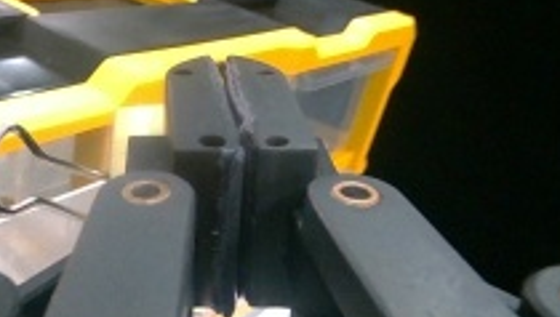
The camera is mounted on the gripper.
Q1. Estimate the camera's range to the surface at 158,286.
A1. Maybe 6.1 centimeters.

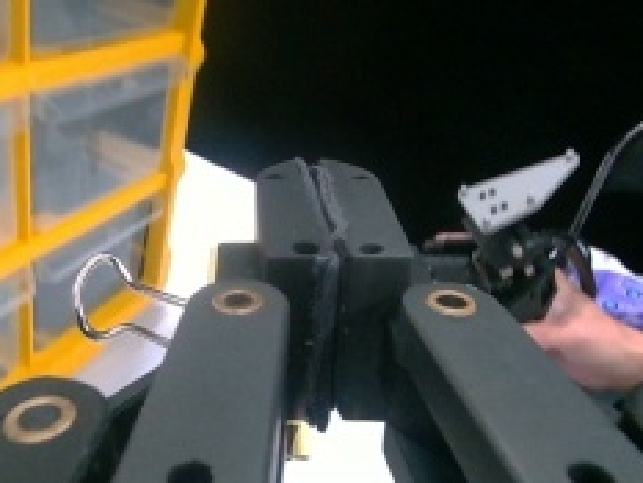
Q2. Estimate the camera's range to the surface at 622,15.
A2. Maybe 116.7 centimeters.

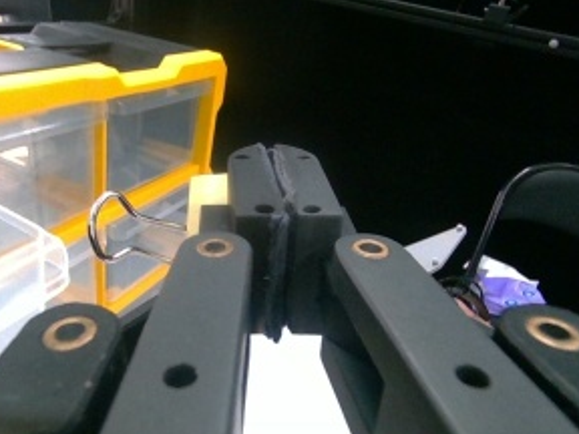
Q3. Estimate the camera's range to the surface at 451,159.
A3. Maybe 132.0 centimeters.

